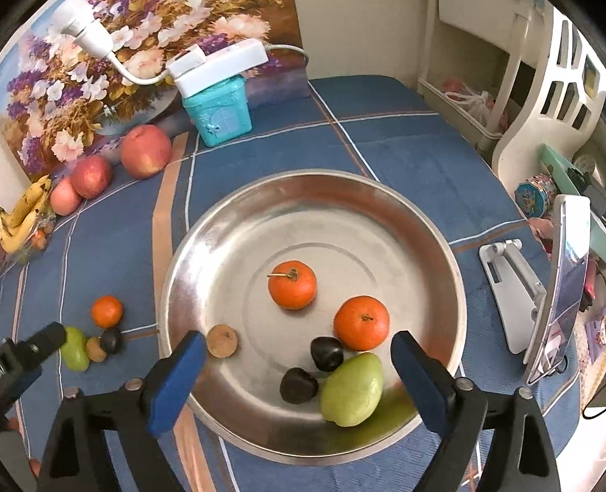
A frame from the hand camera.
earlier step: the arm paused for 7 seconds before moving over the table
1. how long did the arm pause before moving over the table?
it paused for 7 seconds.
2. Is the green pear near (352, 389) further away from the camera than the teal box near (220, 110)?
Nope.
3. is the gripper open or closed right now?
it's open
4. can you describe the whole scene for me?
a table with a striped cloth is seen from above, with a big round metal tray holding some fruit in the middle. more fruit sits off to the left, near a floral picture and a teal container. a stand with a shiny screen-like panel is on the right, and dark gripper parts reach in from the bottom.
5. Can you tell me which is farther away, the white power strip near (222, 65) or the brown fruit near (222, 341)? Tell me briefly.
The white power strip, by depth.
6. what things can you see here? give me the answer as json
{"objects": ["round metal tray", "orange fruits", "green fruits", "small brown round items", "dark oval items", "large reddish fruits", "bananas", "teal container", "white power strip", "phone or tablet stand", "striped tablecloth", "floral picture", "white chair", "gripper"]}
